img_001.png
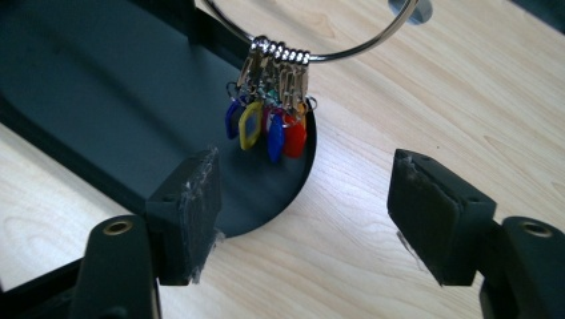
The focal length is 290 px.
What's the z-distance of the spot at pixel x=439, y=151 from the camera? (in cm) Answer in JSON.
{"value_cm": 26.4}

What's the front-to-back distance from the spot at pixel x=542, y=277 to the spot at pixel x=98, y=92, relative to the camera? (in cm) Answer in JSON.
{"value_cm": 18.3}

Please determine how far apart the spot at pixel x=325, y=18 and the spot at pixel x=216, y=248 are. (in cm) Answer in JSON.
{"value_cm": 23.9}

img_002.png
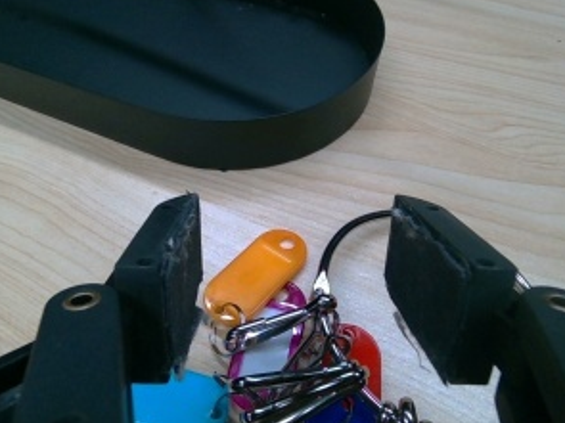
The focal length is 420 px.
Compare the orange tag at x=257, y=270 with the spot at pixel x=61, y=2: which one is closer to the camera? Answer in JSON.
{"value": "orange tag at x=257, y=270"}

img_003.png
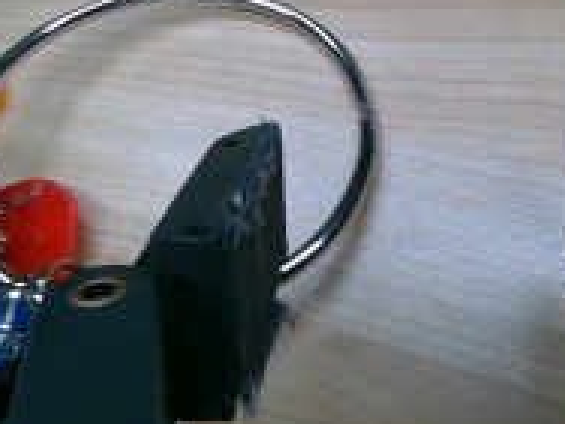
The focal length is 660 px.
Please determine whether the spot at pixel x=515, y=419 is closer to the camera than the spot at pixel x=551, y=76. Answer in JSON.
{"value": true}

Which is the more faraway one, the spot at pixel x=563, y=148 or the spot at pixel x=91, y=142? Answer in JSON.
{"value": "spot at pixel x=91, y=142"}

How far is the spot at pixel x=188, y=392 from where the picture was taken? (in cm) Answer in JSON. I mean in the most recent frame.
{"value_cm": 7.8}

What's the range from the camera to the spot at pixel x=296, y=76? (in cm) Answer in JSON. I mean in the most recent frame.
{"value_cm": 14.9}

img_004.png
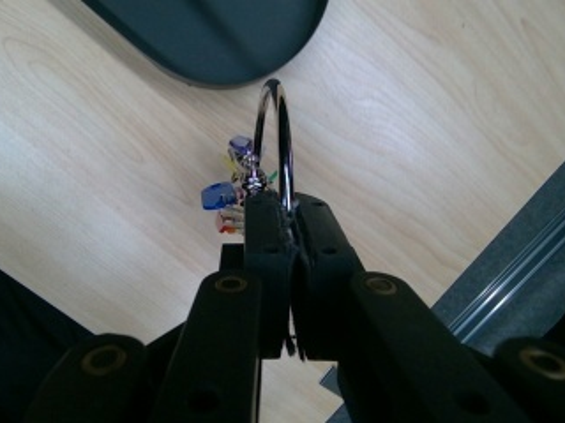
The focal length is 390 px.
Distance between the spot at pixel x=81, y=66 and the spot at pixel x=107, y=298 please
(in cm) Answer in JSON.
{"value_cm": 17.9}

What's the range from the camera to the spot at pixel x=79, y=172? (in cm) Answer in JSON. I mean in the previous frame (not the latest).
{"value_cm": 14.9}

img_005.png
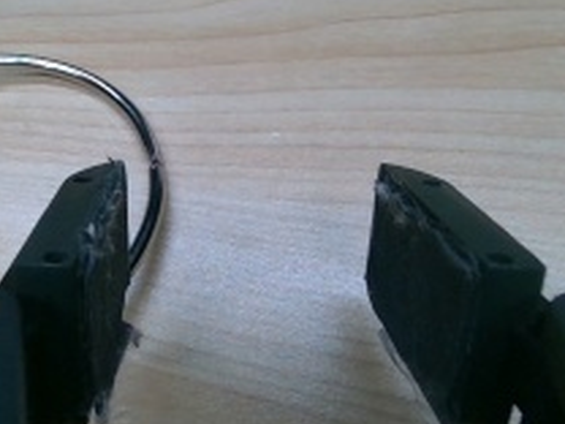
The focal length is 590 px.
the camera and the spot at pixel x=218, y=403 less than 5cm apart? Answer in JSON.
{"value": false}

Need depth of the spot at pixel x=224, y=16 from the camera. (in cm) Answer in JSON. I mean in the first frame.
{"value_cm": 26.4}

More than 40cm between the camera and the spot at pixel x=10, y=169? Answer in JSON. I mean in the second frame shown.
{"value": false}

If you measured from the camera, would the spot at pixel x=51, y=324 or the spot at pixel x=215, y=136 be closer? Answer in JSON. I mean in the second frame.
{"value": "spot at pixel x=51, y=324"}

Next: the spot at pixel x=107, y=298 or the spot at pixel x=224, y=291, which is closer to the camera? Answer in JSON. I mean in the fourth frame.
{"value": "spot at pixel x=224, y=291"}

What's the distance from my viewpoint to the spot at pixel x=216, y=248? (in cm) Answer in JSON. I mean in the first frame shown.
{"value_cm": 21.6}

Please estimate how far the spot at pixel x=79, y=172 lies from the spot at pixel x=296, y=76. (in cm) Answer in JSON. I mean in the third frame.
{"value_cm": 5.2}

